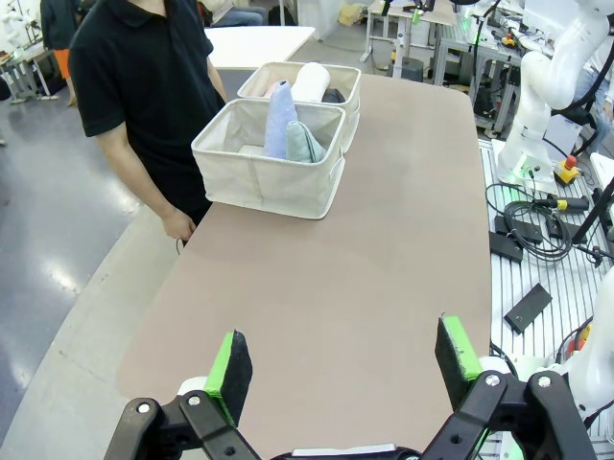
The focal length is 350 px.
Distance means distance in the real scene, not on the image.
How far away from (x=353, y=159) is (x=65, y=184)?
2.398 metres

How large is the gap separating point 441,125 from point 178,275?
809 millimetres

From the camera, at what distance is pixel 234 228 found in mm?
695

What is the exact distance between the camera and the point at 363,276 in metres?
0.618

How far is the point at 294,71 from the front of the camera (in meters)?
0.916

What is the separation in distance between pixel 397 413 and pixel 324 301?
0.225 meters

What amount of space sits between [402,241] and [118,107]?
68.4cm

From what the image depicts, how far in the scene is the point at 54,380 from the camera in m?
1.275

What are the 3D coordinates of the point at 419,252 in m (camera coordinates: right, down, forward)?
(0.222, 0.035, 0.647)

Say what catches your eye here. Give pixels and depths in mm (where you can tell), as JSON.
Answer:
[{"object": "periwinkle cone", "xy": [279, 117]}, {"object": "mint cone", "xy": [304, 144], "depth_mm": 599}]

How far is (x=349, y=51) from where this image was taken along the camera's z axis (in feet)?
11.475

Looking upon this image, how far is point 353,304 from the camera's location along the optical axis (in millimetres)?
582

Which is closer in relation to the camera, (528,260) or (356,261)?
(356,261)

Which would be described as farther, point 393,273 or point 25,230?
point 25,230

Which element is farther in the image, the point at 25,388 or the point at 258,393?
the point at 25,388

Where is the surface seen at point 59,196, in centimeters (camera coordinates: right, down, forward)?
(-182.4, -27.8, 212.4)

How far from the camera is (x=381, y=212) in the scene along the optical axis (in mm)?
716

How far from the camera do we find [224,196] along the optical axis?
732 millimetres
